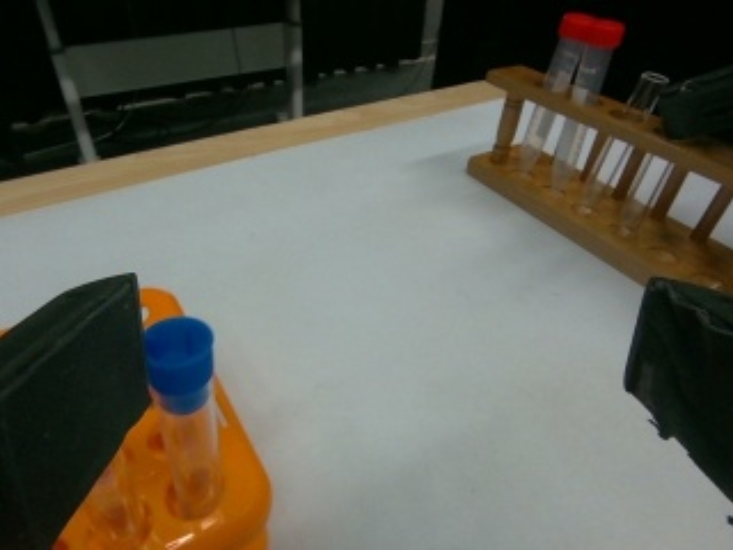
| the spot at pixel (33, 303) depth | 0.274 m. |
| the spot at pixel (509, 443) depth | 0.229 m. |
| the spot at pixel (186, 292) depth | 0.290 m. |
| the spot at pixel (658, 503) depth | 0.212 m. |
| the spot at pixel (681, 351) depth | 0.077 m. |
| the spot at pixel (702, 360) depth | 0.074 m. |
